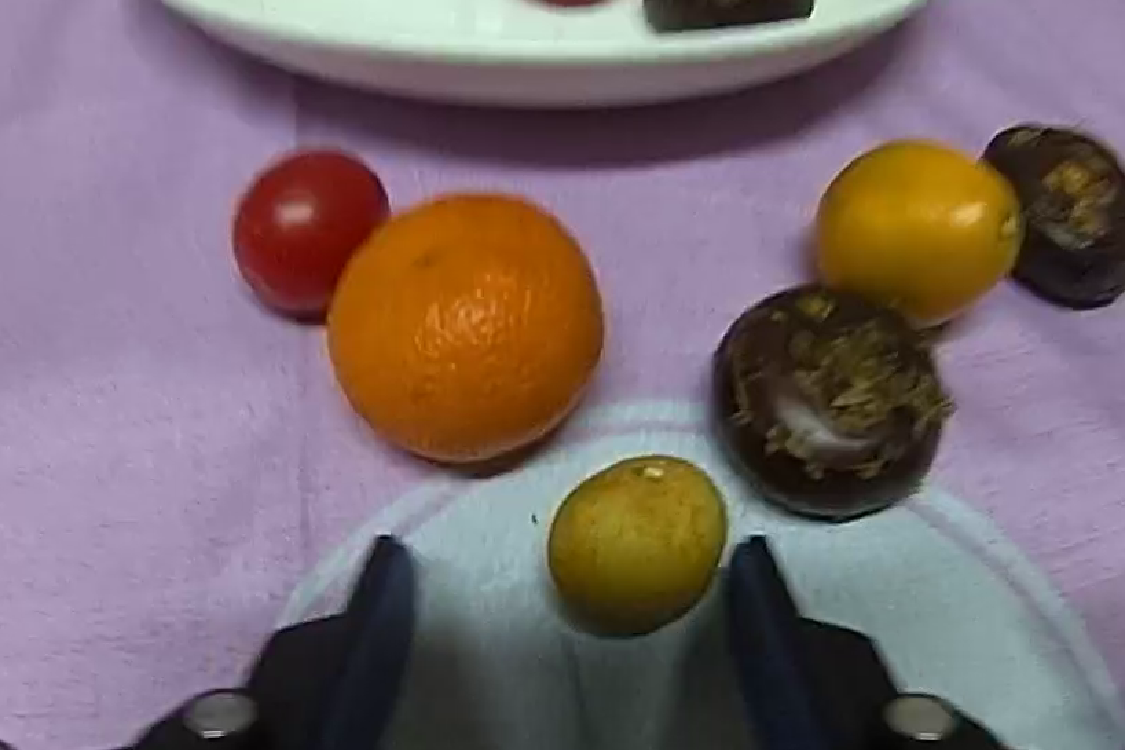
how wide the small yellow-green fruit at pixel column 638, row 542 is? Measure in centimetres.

2.6 centimetres

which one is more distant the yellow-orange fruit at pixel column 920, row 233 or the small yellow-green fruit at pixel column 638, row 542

The yellow-orange fruit

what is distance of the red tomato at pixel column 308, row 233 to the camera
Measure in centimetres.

14.2 centimetres

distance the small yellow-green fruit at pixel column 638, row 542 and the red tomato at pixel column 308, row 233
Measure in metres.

0.077 metres

